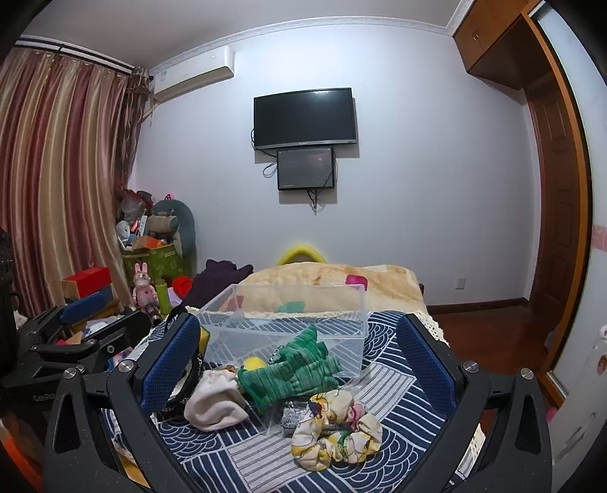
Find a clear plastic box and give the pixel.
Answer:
(288, 322)

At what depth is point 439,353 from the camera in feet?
0.25

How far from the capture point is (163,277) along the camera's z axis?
1522 mm

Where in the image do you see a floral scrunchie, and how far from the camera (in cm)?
(337, 429), 17.5 cm

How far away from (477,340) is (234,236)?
197.7 centimetres

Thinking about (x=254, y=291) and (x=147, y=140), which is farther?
(x=147, y=140)

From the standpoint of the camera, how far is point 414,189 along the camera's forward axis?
1.47m

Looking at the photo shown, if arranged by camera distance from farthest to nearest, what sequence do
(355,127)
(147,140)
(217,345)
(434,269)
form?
1. (147,140)
2. (434,269)
3. (355,127)
4. (217,345)

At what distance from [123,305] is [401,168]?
7.730 ft

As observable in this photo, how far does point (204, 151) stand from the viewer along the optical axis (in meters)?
1.69

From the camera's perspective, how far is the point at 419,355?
87mm

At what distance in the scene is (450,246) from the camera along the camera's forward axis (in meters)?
1.49

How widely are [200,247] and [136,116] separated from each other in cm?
149.8

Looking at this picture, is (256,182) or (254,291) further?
(256,182)

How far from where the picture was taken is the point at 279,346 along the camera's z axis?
275mm

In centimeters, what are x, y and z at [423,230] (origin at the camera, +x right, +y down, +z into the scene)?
(91.2, -15.8, 151.5)

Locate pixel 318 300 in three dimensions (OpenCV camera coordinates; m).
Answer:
(0.040, 0.087, 0.418)

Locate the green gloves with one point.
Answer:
(292, 372)

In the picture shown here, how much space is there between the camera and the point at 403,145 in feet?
4.62

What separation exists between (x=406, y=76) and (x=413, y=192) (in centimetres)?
94.2
